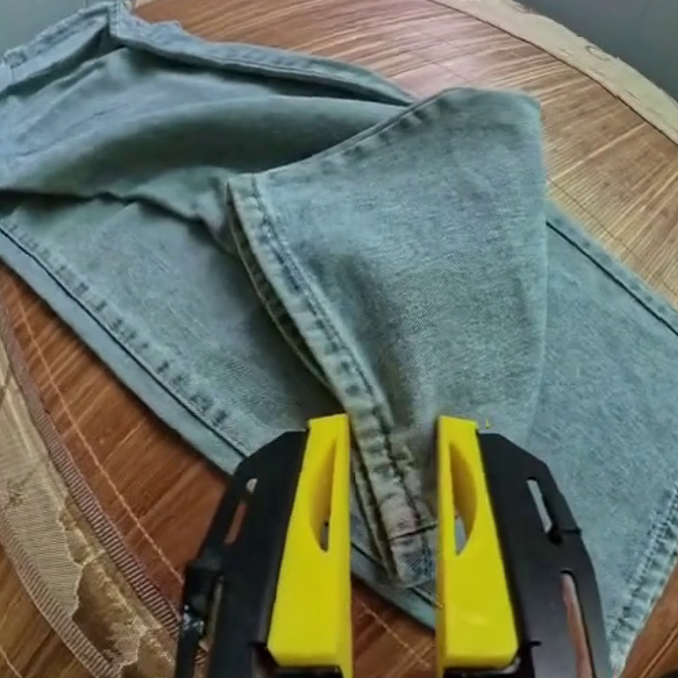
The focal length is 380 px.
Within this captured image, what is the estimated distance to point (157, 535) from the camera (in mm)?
187

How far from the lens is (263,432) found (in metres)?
0.205

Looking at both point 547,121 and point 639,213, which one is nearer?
point 639,213

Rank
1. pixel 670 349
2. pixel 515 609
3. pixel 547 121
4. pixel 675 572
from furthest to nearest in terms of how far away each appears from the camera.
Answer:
pixel 547 121, pixel 670 349, pixel 675 572, pixel 515 609

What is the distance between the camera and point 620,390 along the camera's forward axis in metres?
0.201

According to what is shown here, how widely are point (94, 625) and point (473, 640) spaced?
0.244 m

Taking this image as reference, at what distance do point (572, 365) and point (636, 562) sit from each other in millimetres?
134

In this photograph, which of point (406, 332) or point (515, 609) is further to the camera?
point (406, 332)

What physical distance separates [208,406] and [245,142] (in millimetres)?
195

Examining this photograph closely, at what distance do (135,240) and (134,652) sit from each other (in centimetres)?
27.9

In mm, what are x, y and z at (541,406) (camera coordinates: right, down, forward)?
(119, 36, 201)

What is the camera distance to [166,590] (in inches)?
6.83

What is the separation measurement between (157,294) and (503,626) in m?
0.265

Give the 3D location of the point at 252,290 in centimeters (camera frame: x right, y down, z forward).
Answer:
(-5.5, -3.2, 24.2)

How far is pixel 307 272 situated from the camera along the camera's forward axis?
206 mm

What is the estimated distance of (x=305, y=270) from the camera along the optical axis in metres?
0.207

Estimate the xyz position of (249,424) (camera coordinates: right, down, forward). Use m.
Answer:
(-0.051, 0.046, 0.208)

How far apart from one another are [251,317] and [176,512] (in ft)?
0.402

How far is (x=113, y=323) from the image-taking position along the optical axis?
0.241 m

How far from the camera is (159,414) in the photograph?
21.3 centimetres

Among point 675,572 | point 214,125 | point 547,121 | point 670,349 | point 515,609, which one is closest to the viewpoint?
point 515,609

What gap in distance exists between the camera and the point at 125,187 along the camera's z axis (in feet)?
0.963
